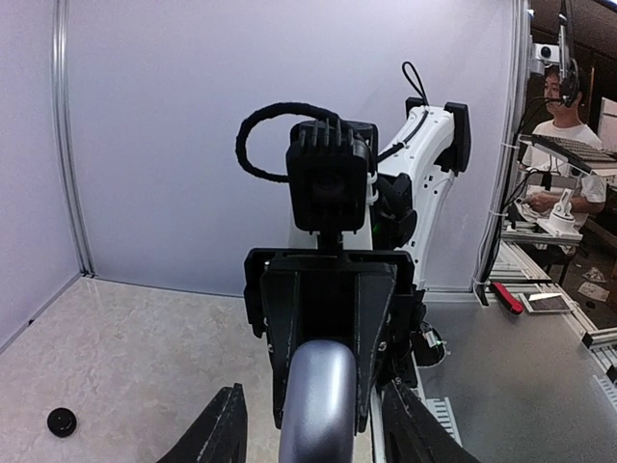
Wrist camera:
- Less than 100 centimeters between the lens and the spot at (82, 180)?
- yes
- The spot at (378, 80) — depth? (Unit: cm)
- around 60.4 centimeters
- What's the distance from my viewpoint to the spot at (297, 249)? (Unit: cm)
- around 20.6 centimeters
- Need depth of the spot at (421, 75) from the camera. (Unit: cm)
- around 59.2 centimeters
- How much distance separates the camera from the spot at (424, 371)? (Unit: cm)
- around 53.0 centimeters
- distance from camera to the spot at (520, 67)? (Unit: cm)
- around 54.5 centimeters
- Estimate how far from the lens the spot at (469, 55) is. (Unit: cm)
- around 56.5 centimeters
